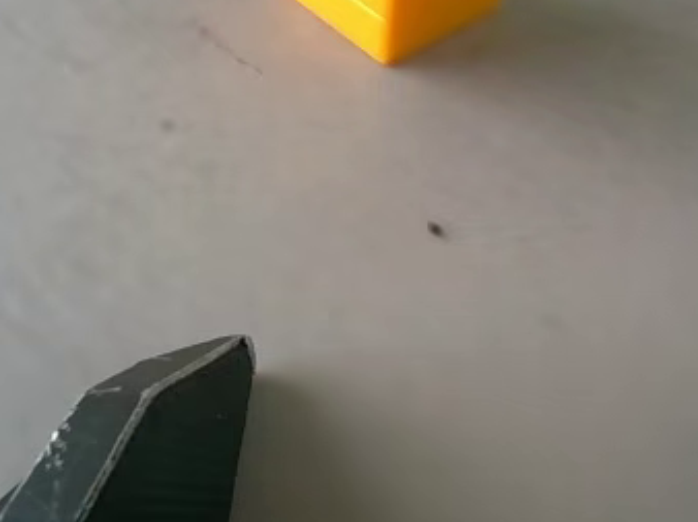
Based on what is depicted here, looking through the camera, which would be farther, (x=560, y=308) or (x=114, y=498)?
(x=560, y=308)

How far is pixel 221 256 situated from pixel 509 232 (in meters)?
0.042

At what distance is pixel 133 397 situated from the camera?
7.5cm

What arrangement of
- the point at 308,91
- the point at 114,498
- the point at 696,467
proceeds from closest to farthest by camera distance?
the point at 114,498 < the point at 696,467 < the point at 308,91

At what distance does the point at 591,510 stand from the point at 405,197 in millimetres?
56

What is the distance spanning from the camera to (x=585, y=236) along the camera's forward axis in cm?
12.3

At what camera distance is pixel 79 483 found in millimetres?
66

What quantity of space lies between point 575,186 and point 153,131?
67 millimetres

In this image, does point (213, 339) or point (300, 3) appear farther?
point (300, 3)

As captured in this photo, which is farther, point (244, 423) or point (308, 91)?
point (308, 91)

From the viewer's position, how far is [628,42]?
155 millimetres

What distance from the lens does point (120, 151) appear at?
13.1 cm

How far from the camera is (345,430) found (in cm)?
10.1

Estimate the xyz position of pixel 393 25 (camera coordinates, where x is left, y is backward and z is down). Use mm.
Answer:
(-8, -143, -40)

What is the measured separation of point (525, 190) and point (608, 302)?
0.024 metres

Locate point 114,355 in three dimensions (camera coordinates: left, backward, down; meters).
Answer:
(0.029, -0.107, 0.012)

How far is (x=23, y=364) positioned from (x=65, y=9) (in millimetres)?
75

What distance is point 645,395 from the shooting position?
0.103 meters

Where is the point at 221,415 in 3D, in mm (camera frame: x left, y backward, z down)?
(14, -91, 17)

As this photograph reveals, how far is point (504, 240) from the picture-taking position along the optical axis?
122 millimetres

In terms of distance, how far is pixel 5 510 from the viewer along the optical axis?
0.066m

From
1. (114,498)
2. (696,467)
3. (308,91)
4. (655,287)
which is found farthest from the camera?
(308,91)

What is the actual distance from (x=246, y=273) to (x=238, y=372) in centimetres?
2.3
